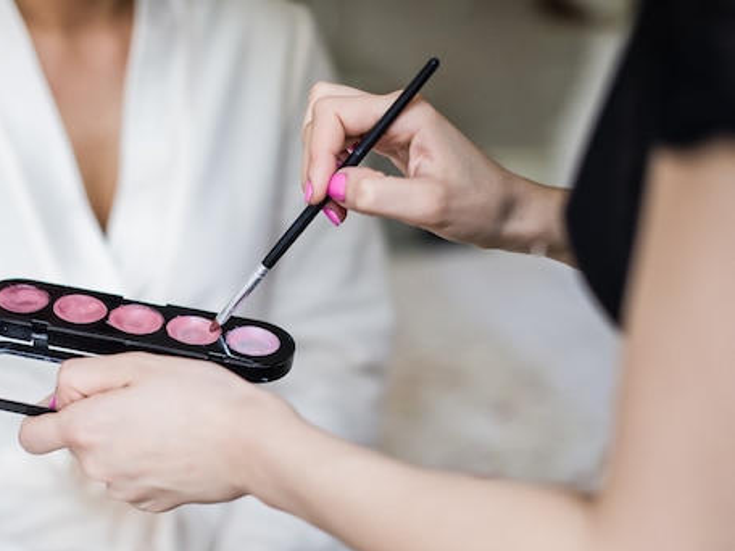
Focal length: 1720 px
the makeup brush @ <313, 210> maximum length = 15.7 cm
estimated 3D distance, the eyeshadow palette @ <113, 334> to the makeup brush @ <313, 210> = 10.6 cm
